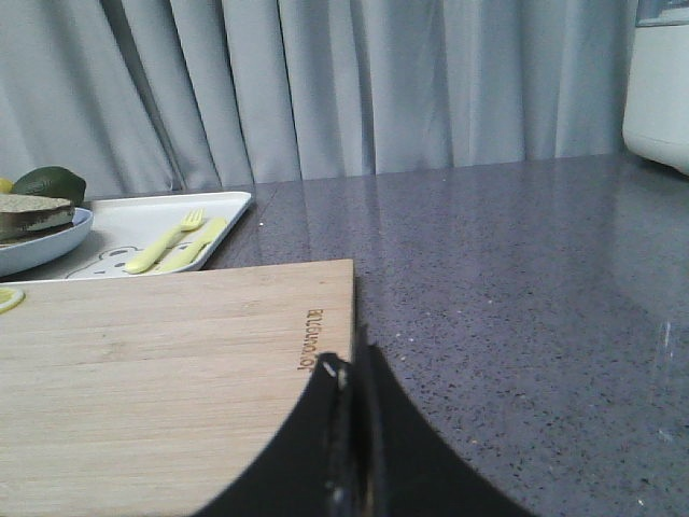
1. Let me know the depth of pixel x=651, y=129.
599 mm
2. Measure how far pixel x=290, y=500 and pixel x=236, y=457 are from each other.
175 mm
3. What distance separates pixel x=475, y=263 from the camera?
433 mm
4. Out of pixel x=159, y=268 and pixel x=236, y=457, which is closer in?
pixel x=236, y=457
